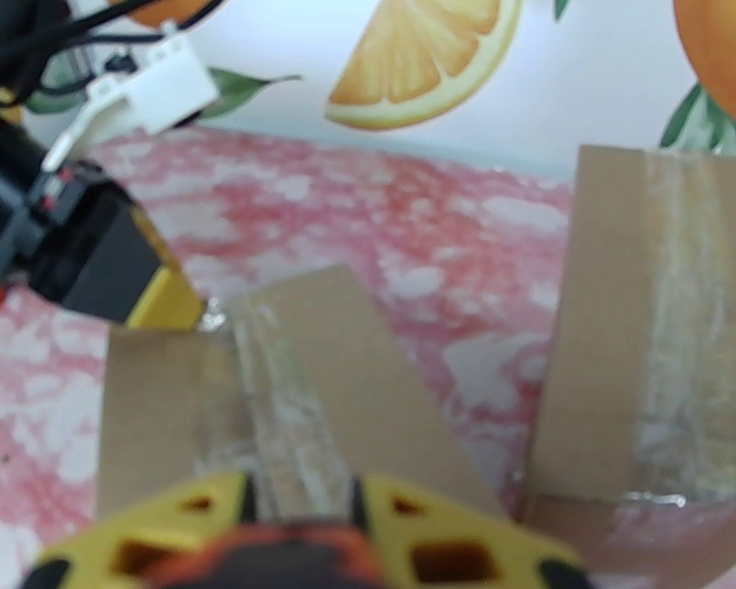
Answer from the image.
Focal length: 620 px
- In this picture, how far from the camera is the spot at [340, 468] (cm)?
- 21.8 centimetres or so.
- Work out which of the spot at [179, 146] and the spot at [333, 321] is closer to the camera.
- I'd say the spot at [333, 321].
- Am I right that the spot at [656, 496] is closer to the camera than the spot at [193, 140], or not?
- yes
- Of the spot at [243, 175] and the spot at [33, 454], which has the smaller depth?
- Going with the spot at [33, 454].
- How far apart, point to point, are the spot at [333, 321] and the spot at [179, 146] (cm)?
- Around 52.2 centimetres.
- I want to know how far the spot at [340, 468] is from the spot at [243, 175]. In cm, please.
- Best guess: 49.6 centimetres.
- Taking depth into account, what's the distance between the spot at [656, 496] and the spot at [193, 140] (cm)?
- About 67.1 centimetres, straight-line.
